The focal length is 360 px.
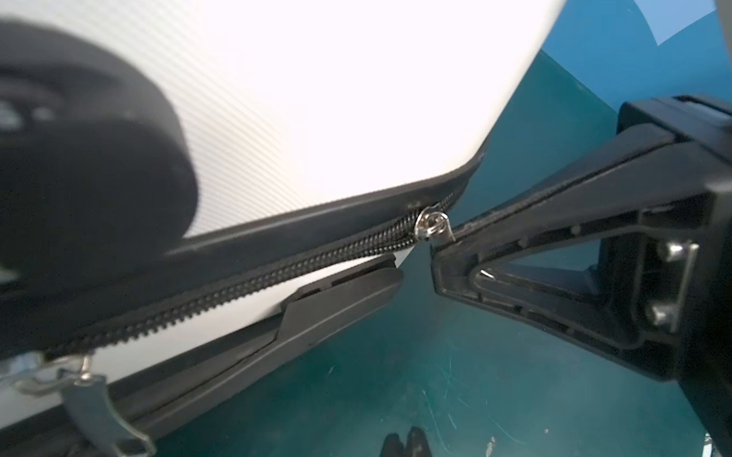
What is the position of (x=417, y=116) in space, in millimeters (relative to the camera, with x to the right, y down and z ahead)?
(13, -25, 84)

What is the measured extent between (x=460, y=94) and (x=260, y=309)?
7.9 cm

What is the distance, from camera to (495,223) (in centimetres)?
11.1

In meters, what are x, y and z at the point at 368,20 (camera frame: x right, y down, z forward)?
(0.001, -0.034, 0.063)

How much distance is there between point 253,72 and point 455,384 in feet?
0.646

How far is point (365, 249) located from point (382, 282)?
0.030 metres

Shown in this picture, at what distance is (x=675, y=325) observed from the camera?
0.094 meters

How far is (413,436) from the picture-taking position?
87 mm

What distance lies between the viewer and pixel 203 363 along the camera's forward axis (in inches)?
4.27

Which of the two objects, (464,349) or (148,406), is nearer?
(148,406)

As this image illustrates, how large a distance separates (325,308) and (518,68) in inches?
3.47

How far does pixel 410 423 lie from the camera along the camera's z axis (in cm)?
19.2

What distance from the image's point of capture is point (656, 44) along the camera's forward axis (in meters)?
0.445

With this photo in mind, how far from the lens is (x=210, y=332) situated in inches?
4.17

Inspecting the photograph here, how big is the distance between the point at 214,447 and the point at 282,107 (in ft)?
0.504

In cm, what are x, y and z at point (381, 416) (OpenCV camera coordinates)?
(0.9, 9.1, 19.0)

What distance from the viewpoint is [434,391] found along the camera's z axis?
0.203m

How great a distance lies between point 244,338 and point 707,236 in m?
0.127

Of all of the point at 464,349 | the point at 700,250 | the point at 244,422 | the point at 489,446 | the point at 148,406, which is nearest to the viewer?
the point at 700,250

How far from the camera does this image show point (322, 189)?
86mm

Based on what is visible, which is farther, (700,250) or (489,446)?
(489,446)

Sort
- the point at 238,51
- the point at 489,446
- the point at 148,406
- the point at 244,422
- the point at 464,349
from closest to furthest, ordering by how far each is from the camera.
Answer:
the point at 238,51, the point at 148,406, the point at 244,422, the point at 489,446, the point at 464,349

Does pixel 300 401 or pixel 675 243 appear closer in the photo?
pixel 675 243
